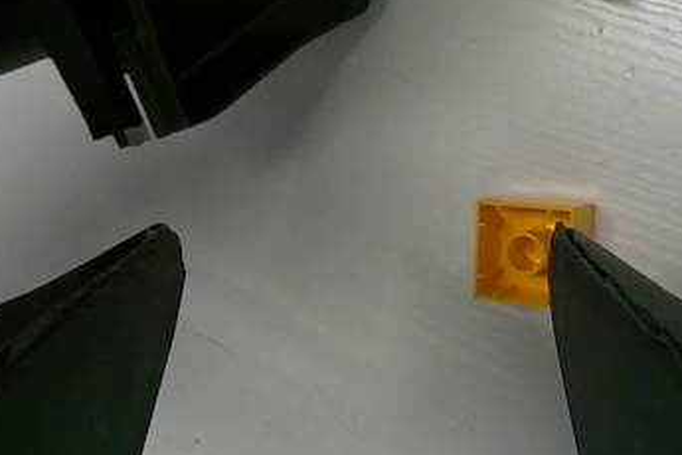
Need to move the gripper toward the orange lego at pixel (512, 230) — which way sideways should it go? -> Right
Would a 100 millimetres advance of the gripper leave its fingertips short of the spot where they're even with the orange lego at pixel (512, 230)? -> No
